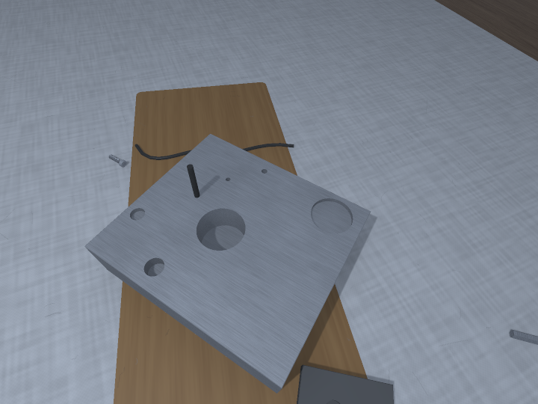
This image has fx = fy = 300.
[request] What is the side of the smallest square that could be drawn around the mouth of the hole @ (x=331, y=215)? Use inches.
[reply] roughly 1.7 in
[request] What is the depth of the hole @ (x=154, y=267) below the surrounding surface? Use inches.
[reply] roughly 0.5 in
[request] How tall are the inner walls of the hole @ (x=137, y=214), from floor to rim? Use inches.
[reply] roughly 0.2 in
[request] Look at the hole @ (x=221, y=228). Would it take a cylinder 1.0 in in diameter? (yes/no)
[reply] yes
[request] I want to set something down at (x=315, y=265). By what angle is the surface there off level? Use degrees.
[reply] roughly 0 deg
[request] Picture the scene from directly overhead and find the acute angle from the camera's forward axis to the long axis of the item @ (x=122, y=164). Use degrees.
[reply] roughly 62 deg
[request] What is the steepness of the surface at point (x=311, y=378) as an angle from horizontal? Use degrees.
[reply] roughly 0 deg
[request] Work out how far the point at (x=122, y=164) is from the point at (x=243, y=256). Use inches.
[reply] roughly 9.0 in
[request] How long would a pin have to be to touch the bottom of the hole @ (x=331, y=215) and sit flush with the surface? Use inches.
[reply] roughly 0.2 in
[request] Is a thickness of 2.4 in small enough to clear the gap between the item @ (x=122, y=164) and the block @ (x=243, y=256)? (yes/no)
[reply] yes
